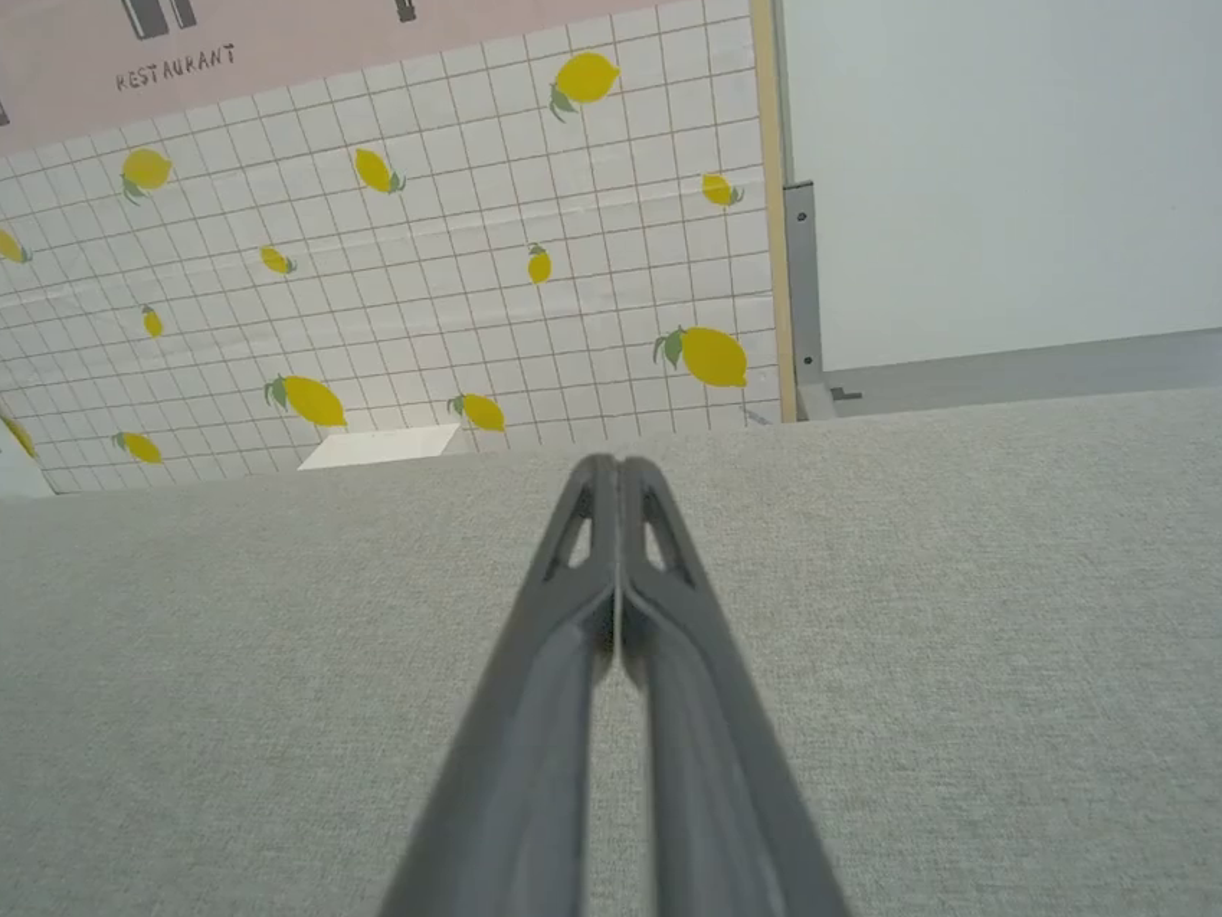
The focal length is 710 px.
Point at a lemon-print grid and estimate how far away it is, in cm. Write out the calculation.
Position in the image: (408, 317)
Endpoints: (310, 83), (378, 426)
Size in the image = √((378 - 310)² + (426 - 83)²) = 350 px
Physical size ≈ 47.1 cm
Depth = focal length × physical size / size in the image = 710 × 47.1 / 350 = 95.5 cm
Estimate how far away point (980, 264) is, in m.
1.012
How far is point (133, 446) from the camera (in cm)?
116.6
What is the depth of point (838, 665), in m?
0.254
